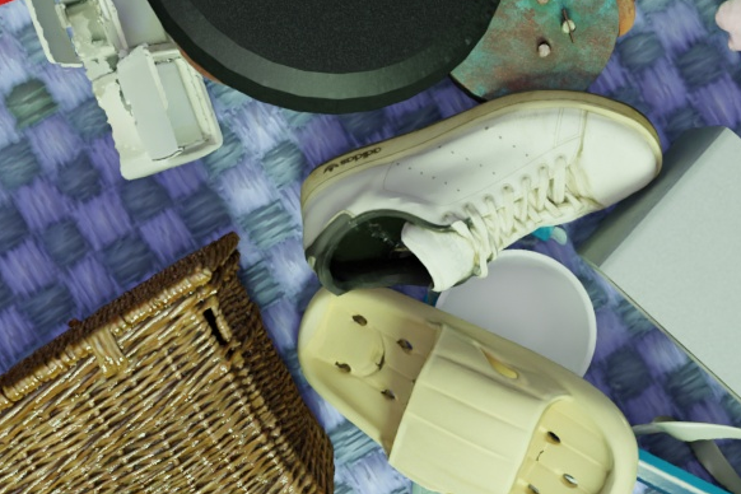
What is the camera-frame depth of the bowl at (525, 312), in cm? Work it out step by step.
Edge pixels: (442, 292), (590, 363)
Real size across the view ≈ 11.2 cm
Apparent size = √((590 - 442)² + (363 - 292)²) = 164 px
Focal length ≈ 1170 px
Distance = focal length × real size / apparent size = 1170 × 11.2 / 164 = 79.9 cm
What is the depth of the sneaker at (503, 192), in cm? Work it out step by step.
Edge pixels: (305, 254), (654, 128)
Real size across the view ≈ 23.3 cm
Apparent size = √((654 - 305)² + (254 - 128)²) = 371 px
Distance = focal length × real size / apparent size = 1170 × 23.3 / 371 = 73.5 cm
